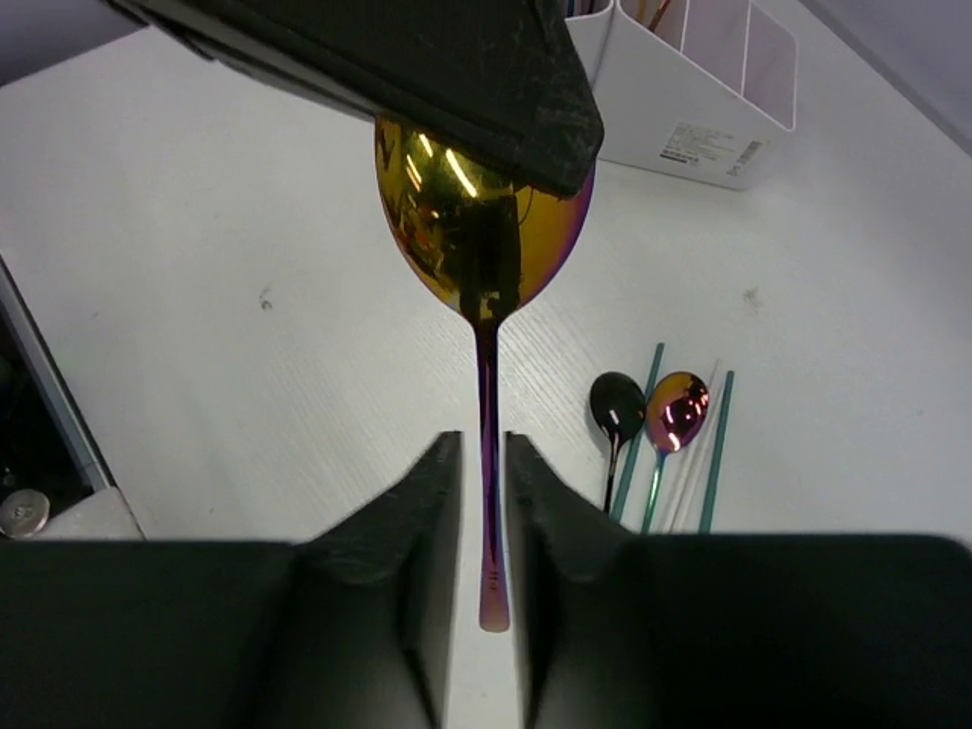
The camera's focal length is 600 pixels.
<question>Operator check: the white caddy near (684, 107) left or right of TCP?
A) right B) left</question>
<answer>A</answer>
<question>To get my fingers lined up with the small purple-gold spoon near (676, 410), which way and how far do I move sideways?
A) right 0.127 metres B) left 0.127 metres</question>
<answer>A</answer>
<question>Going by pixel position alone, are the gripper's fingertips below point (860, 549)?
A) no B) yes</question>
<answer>A</answer>
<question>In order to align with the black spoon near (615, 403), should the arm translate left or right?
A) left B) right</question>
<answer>B</answer>
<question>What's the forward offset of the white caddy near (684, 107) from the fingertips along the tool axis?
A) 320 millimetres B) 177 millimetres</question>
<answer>A</answer>
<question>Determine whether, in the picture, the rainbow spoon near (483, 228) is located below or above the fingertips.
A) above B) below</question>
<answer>A</answer>
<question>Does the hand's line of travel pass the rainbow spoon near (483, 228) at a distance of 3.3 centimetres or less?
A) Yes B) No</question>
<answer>B</answer>
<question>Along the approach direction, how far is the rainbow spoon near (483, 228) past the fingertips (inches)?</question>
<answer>0.4 inches</answer>
